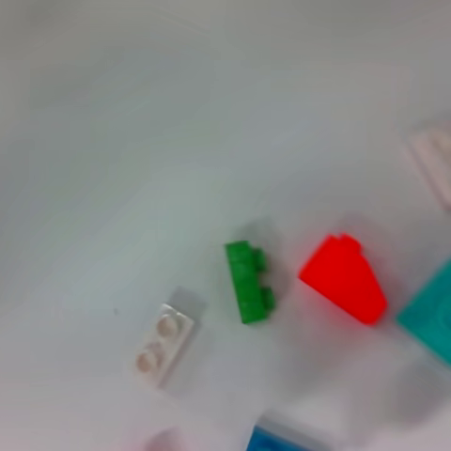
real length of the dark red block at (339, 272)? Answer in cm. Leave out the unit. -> 3.0
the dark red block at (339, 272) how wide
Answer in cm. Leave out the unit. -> 2.0
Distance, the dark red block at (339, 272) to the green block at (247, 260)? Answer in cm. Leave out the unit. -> 3.5
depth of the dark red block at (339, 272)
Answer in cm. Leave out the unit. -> 21.7
